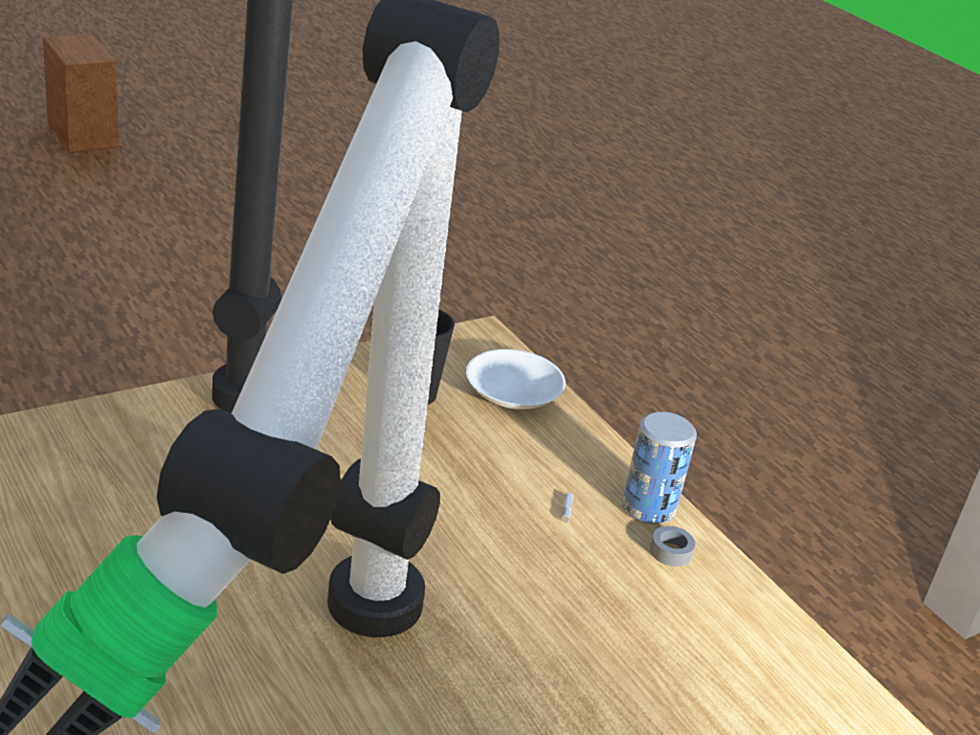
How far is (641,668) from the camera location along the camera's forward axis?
1.335m

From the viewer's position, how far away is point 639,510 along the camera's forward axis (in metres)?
1.524

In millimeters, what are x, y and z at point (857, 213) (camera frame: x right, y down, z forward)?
(1296, -542, 4579)

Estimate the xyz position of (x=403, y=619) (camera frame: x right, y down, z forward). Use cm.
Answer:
(-8.8, 25.6, 131.7)

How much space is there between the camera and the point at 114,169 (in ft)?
13.497

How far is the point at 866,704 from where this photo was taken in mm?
1333

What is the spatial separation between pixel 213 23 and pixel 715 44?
89.23 inches

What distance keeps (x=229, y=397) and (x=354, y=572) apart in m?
0.373

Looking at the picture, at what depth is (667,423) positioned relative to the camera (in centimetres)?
149.8

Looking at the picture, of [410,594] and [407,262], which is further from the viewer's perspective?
[410,594]

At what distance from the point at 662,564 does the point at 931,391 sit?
7.840ft

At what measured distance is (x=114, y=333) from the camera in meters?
3.336

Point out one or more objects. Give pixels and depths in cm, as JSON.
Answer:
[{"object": "can", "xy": [658, 467], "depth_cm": 148.5}]

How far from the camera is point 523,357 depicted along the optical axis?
5.796 feet

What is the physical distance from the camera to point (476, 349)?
180.8 cm

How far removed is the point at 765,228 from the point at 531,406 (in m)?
2.900

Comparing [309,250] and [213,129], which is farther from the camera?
[213,129]

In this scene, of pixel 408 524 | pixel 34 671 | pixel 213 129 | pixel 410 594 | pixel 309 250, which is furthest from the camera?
pixel 213 129
